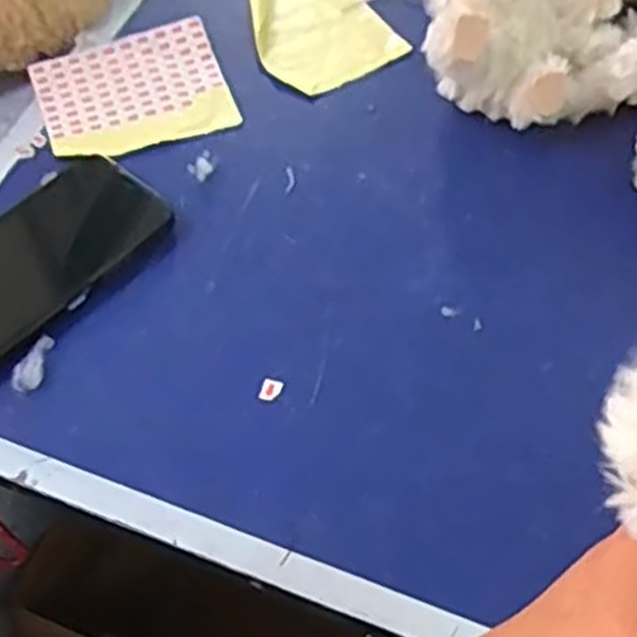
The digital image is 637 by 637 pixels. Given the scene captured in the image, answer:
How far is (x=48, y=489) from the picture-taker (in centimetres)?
46.0

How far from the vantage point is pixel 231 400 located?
0.486m

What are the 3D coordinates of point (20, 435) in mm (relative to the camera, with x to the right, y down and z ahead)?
(-158, 63, 475)

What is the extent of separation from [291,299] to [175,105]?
17.6cm

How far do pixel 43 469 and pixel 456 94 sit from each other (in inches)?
13.37

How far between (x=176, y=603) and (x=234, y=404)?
1.788 ft

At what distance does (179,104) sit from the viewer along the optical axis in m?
0.623

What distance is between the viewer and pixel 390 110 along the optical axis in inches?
23.91

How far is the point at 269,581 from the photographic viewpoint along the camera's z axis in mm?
423

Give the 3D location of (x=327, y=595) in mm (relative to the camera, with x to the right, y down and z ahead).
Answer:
(4, 135, 419)

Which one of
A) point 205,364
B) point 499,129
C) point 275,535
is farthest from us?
point 499,129

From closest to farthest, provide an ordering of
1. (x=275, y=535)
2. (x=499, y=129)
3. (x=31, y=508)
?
(x=275, y=535), (x=499, y=129), (x=31, y=508)

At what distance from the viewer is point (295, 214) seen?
22.20 inches

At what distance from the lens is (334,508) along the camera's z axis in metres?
0.438

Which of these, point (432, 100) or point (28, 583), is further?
point (28, 583)

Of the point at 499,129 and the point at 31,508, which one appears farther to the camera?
the point at 31,508

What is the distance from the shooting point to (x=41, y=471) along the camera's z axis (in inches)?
18.15

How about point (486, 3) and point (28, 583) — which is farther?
point (28, 583)

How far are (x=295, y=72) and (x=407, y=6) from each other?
102 mm

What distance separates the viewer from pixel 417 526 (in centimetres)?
43.5

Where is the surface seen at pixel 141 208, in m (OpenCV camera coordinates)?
(-0.106, -0.062, 0.556)

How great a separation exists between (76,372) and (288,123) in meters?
0.222

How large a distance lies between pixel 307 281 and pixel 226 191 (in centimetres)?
8.4
